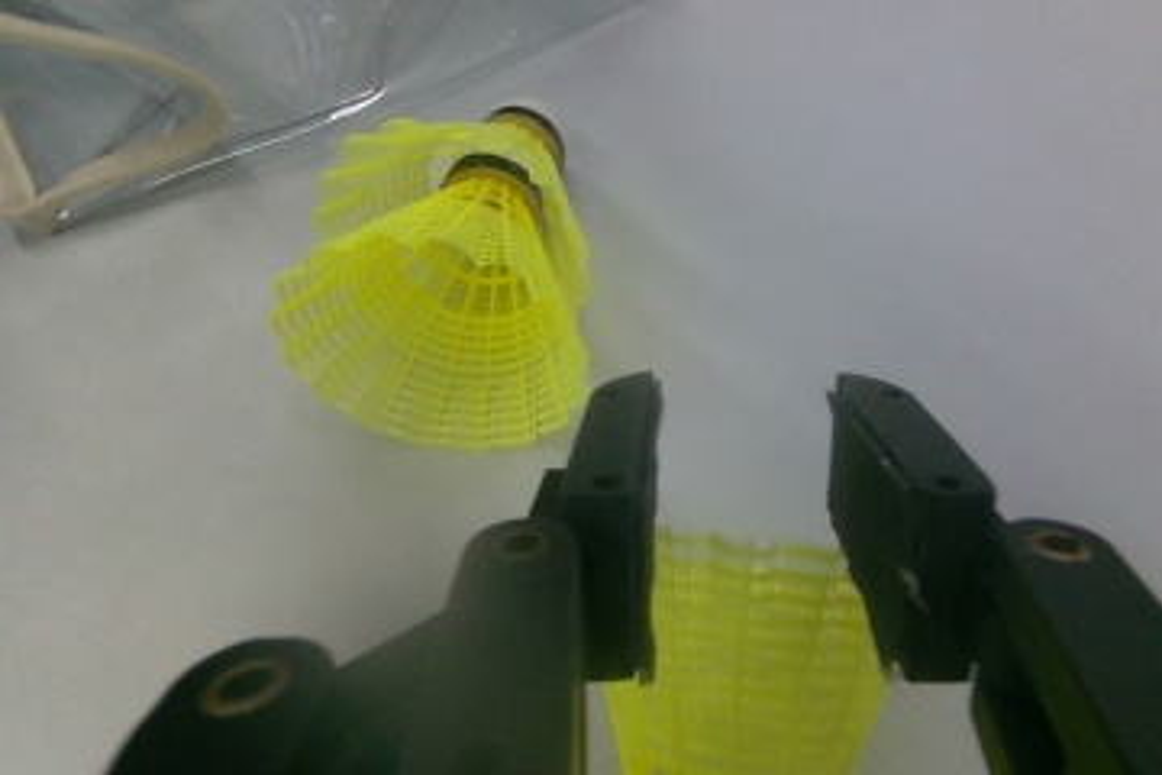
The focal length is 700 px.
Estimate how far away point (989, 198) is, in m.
0.217
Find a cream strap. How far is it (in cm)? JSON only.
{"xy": [150, 156], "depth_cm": 21.3}
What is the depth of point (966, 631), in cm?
7.4
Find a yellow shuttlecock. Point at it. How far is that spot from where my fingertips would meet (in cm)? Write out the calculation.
Where the fingertips would meet: at (739, 427), depth: about 11.2 cm
Yellow shuttlecock: at (434, 292), depth: about 18.0 cm
Ahead = object depth - fingertip depth = 18.0 - 11.2 = 6.8 cm
Right of the fingertips: about -7.3 cm
Down from the fingertips: about -3.1 cm
Distance = sqrt(ahead^2 + right^2 + down^2) = sqrt(6.8^2 + (-7.3)^2 + (-3.1)^2) = 10.4 cm
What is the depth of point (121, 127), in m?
0.232
